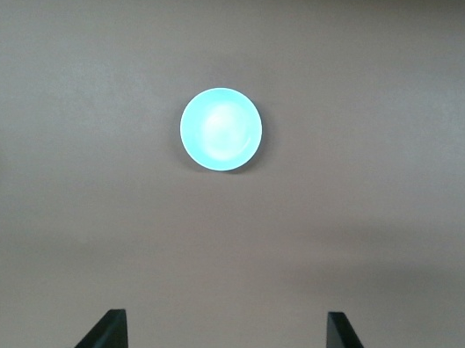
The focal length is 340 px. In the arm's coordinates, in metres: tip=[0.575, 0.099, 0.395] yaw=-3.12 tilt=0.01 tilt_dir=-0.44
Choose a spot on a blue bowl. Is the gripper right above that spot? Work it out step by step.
Blue bowl: at (221, 129)
Spot straight below the gripper: (246, 205)
Error right in the picture ≈ -0.035 m
Error up in the picture ≈ 0.121 m
Picture right, in the arm's axes = (cos(yaw), sin(yaw)) = (cos(-3.12), sin(-3.12)) = (-1.000, -0.022)
Picture up, in the arm's axes = (-sin(yaw), cos(yaw)) = (0.022, -1.000)
Move = error right × picture right + error up × picture up = -0.035 × (-1.000, -0.022) + 0.121 × (0.022, -1.000) = (0.038, -0.120) m
New position = tip + move = (0.575, 0.099) + (0.038, -0.120) = (0.613, -0.021) m
Length of the move = √(0.038² + (-0.120)²) = 0.126 m
Lined up (within 0.02 m)? 0.126 ≥ 0.02, so no
